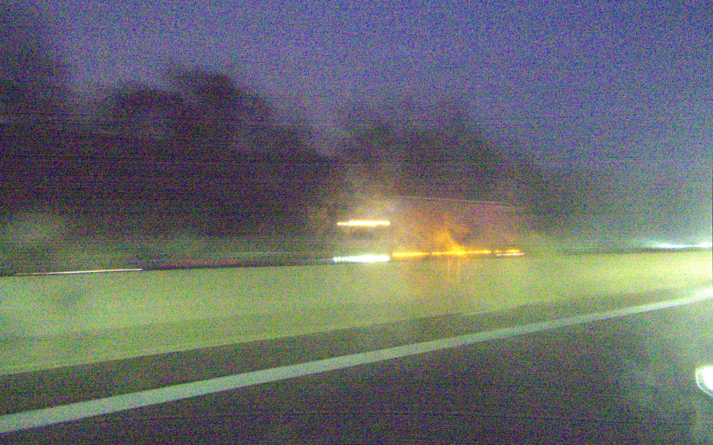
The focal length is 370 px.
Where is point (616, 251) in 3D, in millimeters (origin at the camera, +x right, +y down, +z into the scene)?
(6515, 646, 9270)

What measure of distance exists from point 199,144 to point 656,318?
28049 mm

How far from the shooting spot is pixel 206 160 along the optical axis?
96.2ft

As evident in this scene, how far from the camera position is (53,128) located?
3132 cm

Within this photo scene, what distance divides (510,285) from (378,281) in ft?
10.1

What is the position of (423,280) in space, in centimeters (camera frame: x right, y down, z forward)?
(110, 91, 628)

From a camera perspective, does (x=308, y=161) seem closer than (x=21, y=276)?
No

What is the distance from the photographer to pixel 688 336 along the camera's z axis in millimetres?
5118

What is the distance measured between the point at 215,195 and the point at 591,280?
29868 mm

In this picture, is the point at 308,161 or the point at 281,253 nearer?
the point at 281,253

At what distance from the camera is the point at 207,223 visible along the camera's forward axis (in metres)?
28.9

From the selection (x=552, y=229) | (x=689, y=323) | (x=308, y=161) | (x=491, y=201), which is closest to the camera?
(x=689, y=323)

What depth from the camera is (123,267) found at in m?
4.43

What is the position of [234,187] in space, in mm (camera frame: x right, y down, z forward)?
(-12712, -3676, 37143)

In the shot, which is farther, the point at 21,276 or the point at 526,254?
the point at 526,254

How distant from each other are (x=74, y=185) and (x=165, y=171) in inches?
241

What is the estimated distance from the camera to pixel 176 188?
3101 centimetres

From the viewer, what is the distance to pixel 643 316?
6.20 m

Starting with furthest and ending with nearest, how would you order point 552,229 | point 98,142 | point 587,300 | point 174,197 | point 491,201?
point 552,229, point 98,142, point 174,197, point 491,201, point 587,300

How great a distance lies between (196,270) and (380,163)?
46.1 m

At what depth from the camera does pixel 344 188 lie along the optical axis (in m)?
43.6

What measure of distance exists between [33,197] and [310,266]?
29243 mm

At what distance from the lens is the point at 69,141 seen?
1309 inches
